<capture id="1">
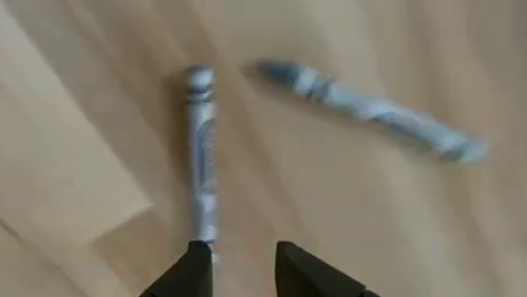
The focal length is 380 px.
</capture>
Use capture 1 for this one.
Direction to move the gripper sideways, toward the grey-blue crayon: right.
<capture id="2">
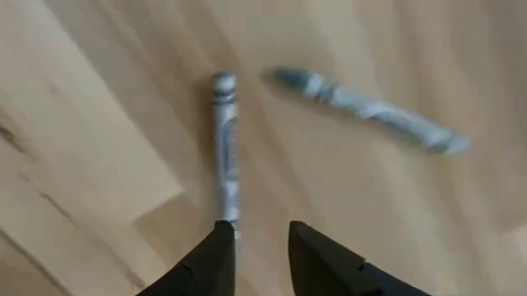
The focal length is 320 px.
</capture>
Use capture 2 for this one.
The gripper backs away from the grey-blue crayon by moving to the left.
